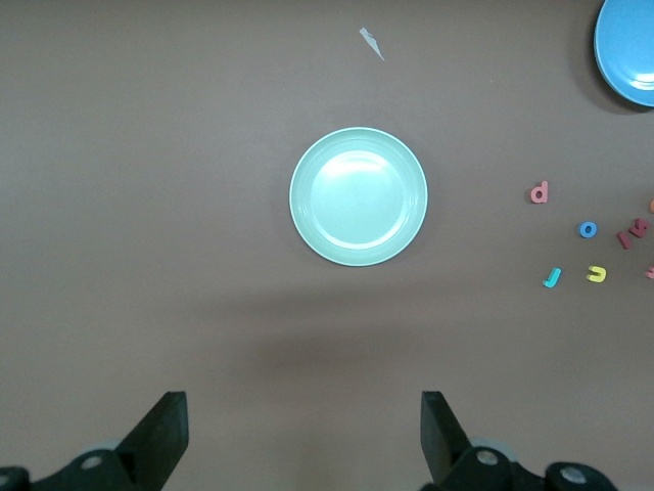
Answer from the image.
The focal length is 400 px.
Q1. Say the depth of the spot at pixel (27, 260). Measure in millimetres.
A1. 590 mm

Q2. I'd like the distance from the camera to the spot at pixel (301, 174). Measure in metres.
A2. 0.567 m

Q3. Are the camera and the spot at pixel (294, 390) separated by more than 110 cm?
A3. no

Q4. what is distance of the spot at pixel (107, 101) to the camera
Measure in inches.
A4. 22.3 in

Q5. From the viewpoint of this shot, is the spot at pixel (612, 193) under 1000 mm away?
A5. yes

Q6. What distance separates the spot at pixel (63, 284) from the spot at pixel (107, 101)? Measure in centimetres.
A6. 28.1 cm

